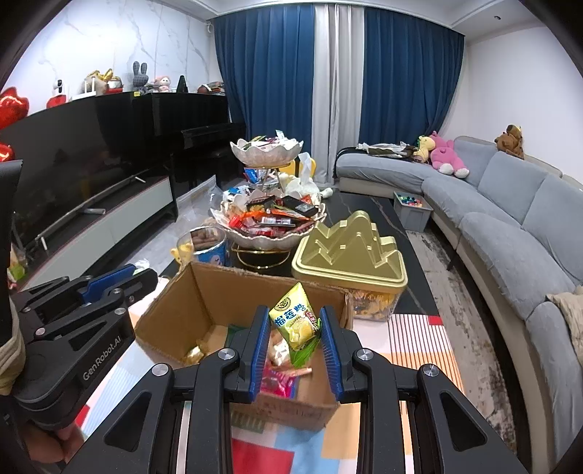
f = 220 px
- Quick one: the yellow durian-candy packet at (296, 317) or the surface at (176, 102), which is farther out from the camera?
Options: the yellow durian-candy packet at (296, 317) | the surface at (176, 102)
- the surface at (176, 102)
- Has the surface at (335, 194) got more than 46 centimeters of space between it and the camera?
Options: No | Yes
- Yes
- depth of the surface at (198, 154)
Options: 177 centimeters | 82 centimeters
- 177 centimeters
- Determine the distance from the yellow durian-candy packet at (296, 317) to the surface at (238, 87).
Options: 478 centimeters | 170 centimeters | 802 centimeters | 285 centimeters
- 285 centimeters
